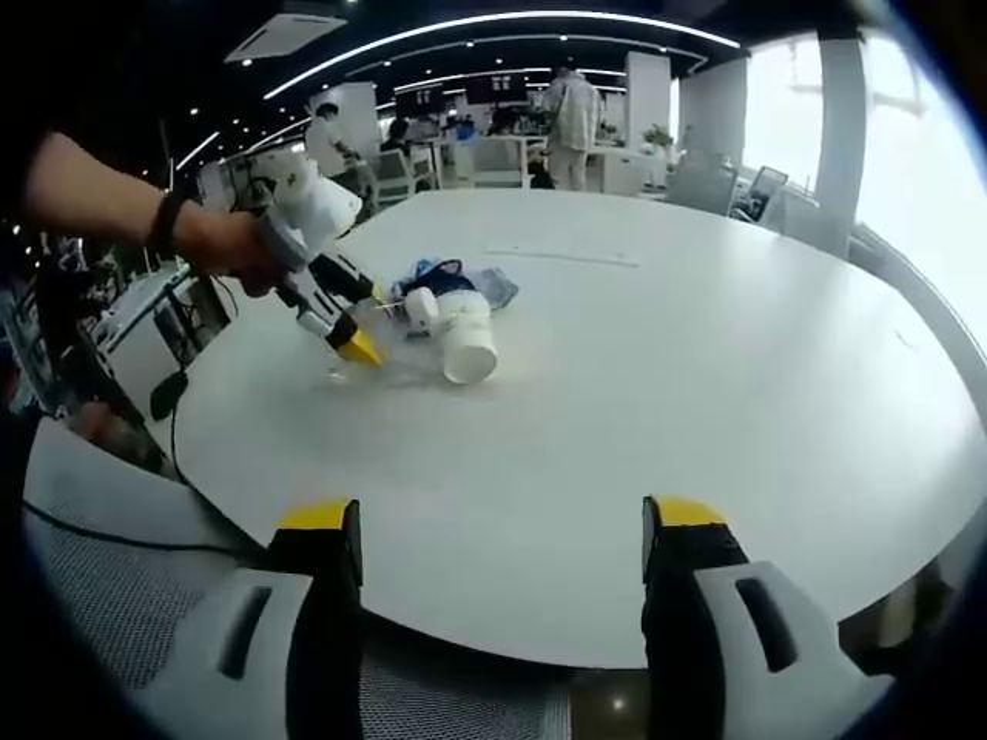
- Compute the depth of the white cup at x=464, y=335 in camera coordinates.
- Approximately 0.303 m.
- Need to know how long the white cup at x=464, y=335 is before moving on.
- Approximately 0.097 m.
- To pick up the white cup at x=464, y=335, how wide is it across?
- Approximately 0.052 m.
